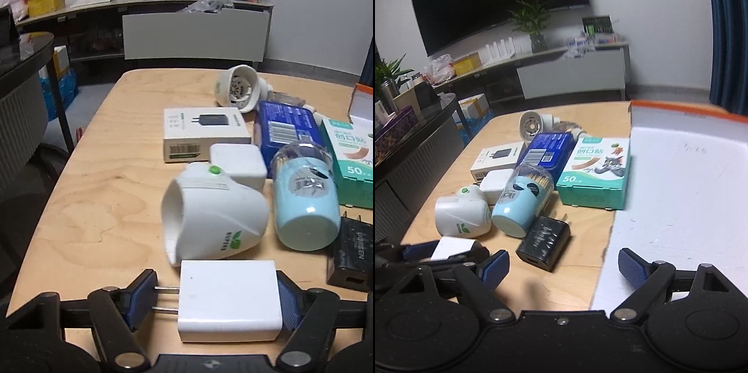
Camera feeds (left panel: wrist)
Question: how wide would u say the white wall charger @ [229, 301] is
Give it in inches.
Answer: 1.8 in

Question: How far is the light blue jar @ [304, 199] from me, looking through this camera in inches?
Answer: 6.3 in

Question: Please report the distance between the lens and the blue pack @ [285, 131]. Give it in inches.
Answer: 8.9 in

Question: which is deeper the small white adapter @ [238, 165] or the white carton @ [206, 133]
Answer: the white carton

